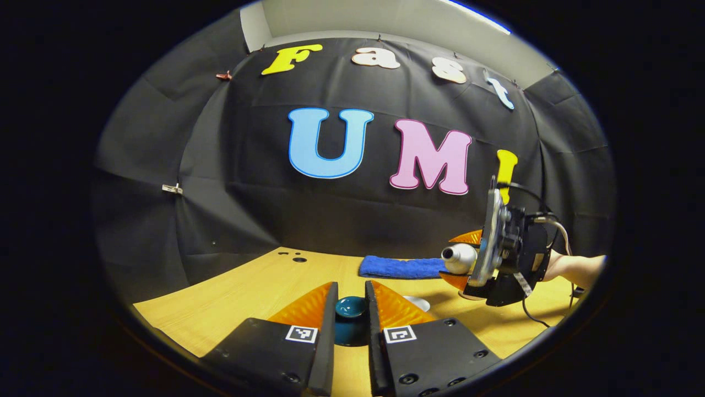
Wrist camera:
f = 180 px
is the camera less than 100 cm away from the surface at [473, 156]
Yes
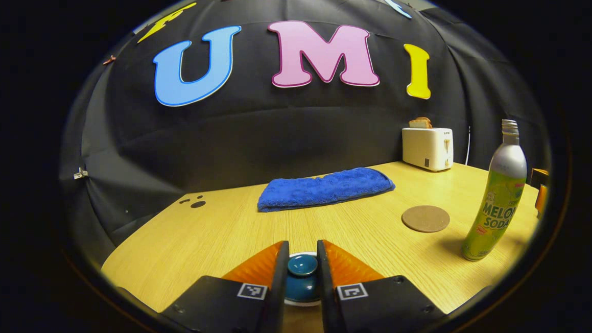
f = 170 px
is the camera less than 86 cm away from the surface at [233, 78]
Yes
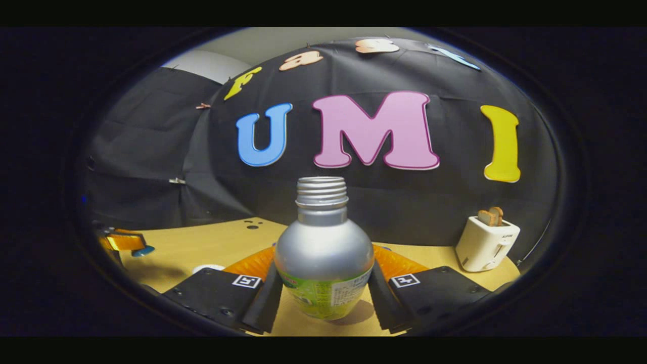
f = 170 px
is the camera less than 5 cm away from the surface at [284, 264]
No
